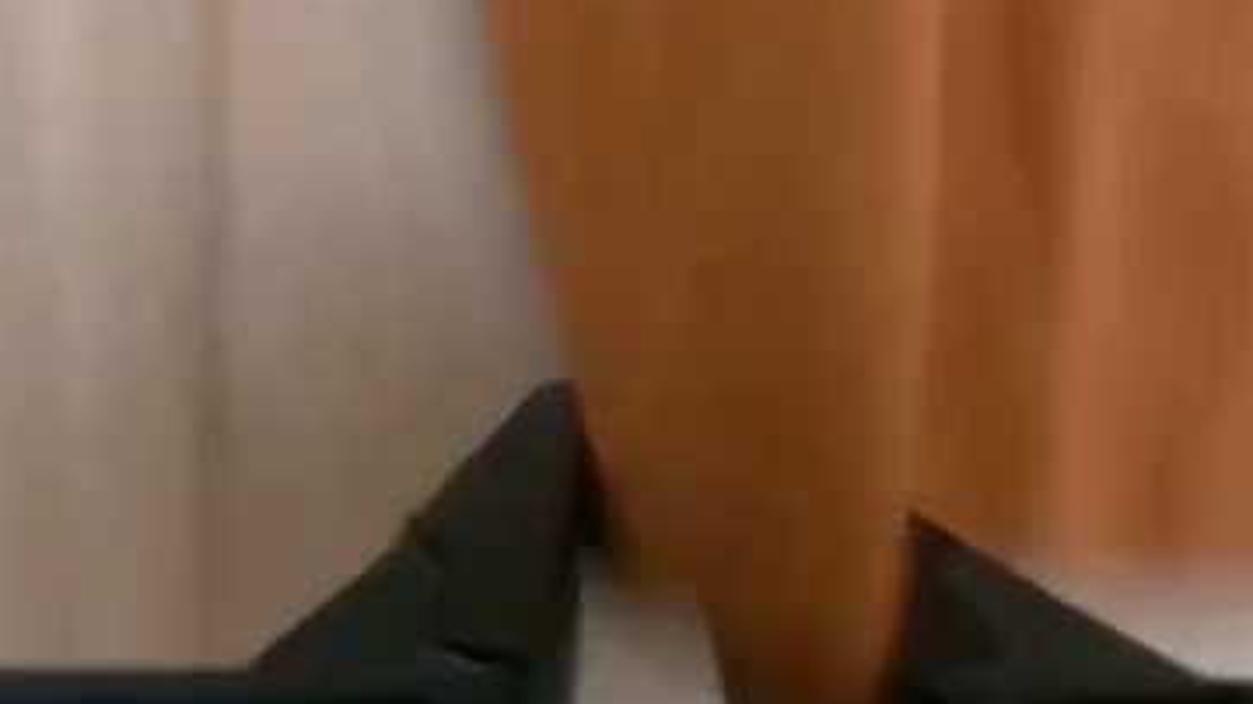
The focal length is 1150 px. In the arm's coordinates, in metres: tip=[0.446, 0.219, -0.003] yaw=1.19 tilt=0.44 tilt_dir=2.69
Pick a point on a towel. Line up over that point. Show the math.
Towel: pixel (757, 474)
Going straight down, the gripper lands at: (642, 425)
Error right in the image ~ 0.006 m
Error up in the image ~ -0.002 m
Image right, in the arm's axes = (cos(yaw), sin(yaw)) = (cos(1.19), sin(1.19)) = (0.372, 0.928)
Image up, in the arm's axes = (-sin(yaw), cos(yaw)) = (-0.928, 0.372)
Move = error right * image right + error up * image up = 0.006 * (0.372, 0.928) + (-0.002) * (-0.928, 0.372) = (0.004, 0.005) m
Target = tip + move = (0.446, 0.219) + (0.004, 0.005) = (0.450, 0.224) m
Distance to move = sqrt(0.004**2 + 0.005**2) = 0.006 m
Already lined up (within 0.02 m)? 0.006 < 0.02, so yes
